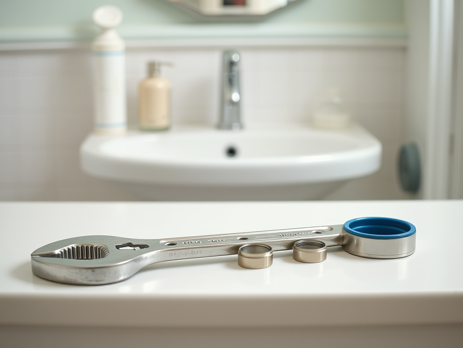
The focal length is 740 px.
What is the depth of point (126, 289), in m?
0.564
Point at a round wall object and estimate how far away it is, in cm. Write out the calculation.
Position in the image: (409, 167)
Opposite edges: (408, 142), (410, 191)
Span in the image = sqrt((410 - 408)^2 + (191 - 142)^2) = 49 px
Real span: about 9.1 cm
Depth = focal length * real span / span in the image = 740 * 9.1 / 49 = 137.4 cm
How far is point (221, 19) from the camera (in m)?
1.435
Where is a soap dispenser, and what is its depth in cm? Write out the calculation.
Position in the image: (109, 73)
Opposite edges: (107, 6), (110, 133)
Span in the image = sqrt((110 - 107)^2 + (133 - 6)^2) = 127 px
Real span: about 22.8 cm
Depth = focal length * real span / span in the image = 740 * 22.8 / 127 = 132.9 cm
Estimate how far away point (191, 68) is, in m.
1.468
